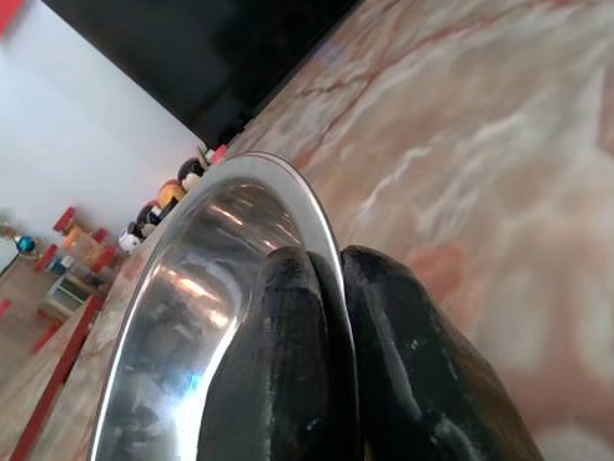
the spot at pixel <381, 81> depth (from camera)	0.462 m
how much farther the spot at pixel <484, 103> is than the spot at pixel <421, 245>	0.043 m
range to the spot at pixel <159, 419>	0.201 m
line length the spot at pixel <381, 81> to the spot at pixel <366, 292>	0.417 m
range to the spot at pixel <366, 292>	0.076 m
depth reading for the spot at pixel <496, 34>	0.346 m
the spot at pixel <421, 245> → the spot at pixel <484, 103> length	0.103 m
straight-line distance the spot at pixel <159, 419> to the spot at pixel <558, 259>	0.165 m
